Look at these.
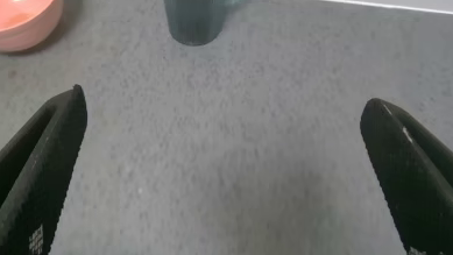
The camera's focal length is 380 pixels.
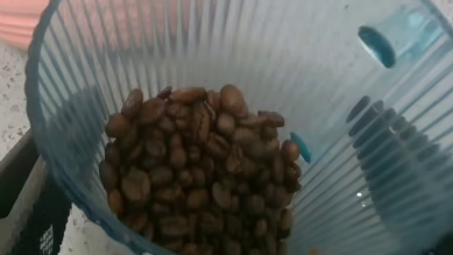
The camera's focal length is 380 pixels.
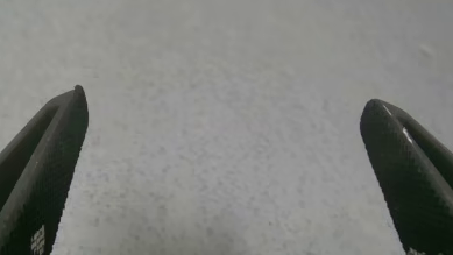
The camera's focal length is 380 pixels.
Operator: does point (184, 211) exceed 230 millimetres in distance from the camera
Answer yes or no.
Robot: yes
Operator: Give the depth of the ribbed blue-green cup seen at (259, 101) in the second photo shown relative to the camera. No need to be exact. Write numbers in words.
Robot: one hundred forty-five millimetres
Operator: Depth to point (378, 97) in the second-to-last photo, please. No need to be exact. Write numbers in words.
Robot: one hundred fourteen millimetres
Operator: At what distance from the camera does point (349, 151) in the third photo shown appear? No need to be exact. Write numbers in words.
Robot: four hundred eighty-eight millimetres
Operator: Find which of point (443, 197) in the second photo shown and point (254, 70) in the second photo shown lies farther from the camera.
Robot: point (254, 70) in the second photo shown
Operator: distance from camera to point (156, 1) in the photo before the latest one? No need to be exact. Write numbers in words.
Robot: one hundred thirteen millimetres
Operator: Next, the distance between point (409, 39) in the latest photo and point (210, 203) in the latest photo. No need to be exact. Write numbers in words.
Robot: five hundred millimetres
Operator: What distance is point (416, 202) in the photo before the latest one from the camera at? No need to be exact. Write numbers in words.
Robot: eighty-eight millimetres
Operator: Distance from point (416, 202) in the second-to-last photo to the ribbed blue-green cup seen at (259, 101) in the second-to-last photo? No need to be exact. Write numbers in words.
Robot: sixty-nine millimetres
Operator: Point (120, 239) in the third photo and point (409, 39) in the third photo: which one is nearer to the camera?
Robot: point (120, 239) in the third photo
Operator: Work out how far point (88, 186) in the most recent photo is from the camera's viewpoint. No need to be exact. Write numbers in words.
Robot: three hundred seventy-four millimetres
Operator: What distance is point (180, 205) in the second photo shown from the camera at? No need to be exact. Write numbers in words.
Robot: one hundred fourteen millimetres
